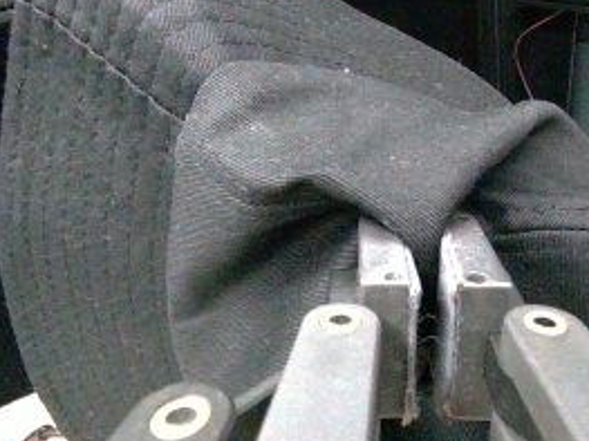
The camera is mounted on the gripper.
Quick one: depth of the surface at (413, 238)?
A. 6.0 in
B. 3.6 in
B. 3.6 in
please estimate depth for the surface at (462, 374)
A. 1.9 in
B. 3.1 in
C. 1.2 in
B. 3.1 in
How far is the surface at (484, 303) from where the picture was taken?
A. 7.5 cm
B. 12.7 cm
A. 7.5 cm
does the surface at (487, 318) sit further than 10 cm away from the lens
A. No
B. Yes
A. No
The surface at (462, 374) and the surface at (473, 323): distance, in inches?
0.4 in.
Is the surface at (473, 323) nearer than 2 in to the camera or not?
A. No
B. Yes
A. No
